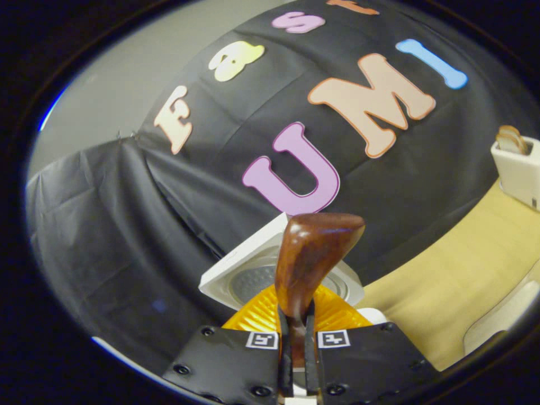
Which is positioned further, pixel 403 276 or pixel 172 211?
pixel 172 211

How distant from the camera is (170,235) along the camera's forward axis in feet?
1.93

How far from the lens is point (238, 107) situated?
0.53 meters

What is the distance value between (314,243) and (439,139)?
1.971ft

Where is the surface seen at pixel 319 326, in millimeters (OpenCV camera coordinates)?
(23, 75, 71)

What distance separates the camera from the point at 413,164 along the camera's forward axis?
1.272 ft

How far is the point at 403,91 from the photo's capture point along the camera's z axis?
319 millimetres

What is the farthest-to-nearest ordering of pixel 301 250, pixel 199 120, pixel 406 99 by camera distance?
pixel 199 120, pixel 406 99, pixel 301 250

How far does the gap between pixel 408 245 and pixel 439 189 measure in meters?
0.25

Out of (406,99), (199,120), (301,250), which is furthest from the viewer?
(199,120)

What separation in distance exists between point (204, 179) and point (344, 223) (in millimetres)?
630

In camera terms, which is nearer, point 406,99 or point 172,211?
point 406,99

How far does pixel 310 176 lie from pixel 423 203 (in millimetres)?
384

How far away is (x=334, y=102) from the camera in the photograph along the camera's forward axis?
0.42m

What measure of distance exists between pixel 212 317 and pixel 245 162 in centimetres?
74.2

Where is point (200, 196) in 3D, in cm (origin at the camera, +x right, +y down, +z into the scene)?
(-25.8, -2.8, 62.6)

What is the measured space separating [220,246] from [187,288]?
0.27 m

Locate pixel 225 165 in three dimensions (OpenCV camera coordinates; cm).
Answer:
(-15.9, -15.0, 61.2)

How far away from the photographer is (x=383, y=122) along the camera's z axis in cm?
38.7

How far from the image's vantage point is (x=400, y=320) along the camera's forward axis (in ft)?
0.80

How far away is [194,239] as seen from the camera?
61.4cm

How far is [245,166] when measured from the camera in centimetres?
59.2
